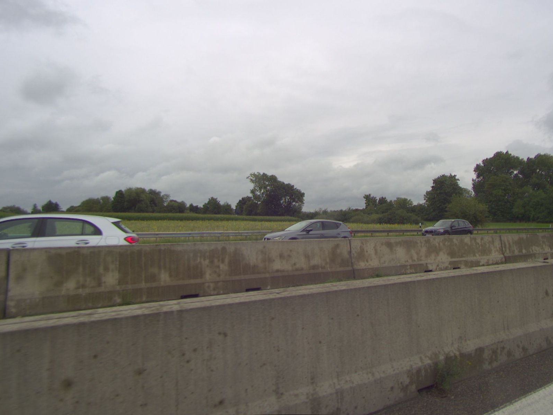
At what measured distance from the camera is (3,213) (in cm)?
8143

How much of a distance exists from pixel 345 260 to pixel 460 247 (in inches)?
164

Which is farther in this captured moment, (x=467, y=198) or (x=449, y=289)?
(x=467, y=198)

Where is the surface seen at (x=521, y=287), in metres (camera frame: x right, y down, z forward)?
(2.73, 0.86, 3.65)

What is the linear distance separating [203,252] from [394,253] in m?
4.70

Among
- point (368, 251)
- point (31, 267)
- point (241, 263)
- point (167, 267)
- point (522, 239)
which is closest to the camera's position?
point (31, 267)

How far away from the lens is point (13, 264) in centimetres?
485

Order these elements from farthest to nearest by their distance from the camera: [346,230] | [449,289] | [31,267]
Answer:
1. [346,230]
2. [31,267]
3. [449,289]

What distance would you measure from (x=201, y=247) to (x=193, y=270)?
16.6 inches

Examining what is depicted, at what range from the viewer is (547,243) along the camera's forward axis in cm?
1164

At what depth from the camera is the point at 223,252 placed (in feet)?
20.4

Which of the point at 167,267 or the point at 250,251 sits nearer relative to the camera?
the point at 167,267

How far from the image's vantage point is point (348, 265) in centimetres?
754

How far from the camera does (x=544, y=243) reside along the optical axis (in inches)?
458

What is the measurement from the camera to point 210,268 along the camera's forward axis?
6.05 metres

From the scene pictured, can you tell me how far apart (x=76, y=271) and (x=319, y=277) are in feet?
14.0

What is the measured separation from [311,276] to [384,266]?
209 centimetres

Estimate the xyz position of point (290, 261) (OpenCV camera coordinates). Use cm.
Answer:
(29, 106, 686)

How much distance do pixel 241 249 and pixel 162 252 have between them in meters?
1.37

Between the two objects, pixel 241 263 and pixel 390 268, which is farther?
pixel 390 268

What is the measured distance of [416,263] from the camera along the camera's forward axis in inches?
332

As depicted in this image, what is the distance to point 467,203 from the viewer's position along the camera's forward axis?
74853 millimetres

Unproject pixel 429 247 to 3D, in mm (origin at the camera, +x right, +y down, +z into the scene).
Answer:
(4038, 1019, 8804)
